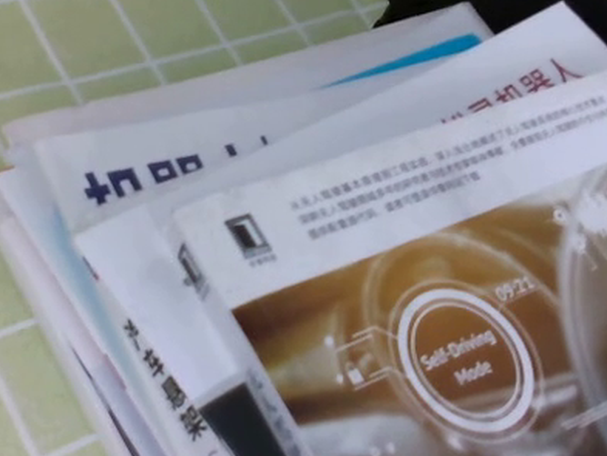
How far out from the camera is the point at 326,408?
218 millimetres

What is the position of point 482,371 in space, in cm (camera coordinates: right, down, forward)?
(4.4, 3.6, 23.4)

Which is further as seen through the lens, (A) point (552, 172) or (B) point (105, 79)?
(B) point (105, 79)

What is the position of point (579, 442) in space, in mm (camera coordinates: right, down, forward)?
(67, 52, 232)

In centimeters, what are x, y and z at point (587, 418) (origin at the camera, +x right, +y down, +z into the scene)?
(7.0, 4.7, 23.6)

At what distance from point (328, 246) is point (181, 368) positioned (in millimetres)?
50

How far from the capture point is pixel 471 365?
0.235m

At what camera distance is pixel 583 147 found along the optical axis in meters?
0.284

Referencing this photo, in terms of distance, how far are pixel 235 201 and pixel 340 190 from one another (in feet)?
0.094

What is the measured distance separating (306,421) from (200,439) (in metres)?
0.025

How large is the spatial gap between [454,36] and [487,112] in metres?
0.086

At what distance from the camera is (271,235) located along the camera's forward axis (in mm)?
238

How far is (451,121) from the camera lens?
0.276m

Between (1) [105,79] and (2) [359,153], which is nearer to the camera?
(2) [359,153]

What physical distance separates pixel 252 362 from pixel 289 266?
2.8 cm

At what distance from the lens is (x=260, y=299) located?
0.228 m

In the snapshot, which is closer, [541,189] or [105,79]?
[541,189]

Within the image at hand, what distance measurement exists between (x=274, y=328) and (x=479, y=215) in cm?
6.9

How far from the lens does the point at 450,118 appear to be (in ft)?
0.912

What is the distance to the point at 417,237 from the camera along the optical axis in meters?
0.248

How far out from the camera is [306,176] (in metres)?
0.250
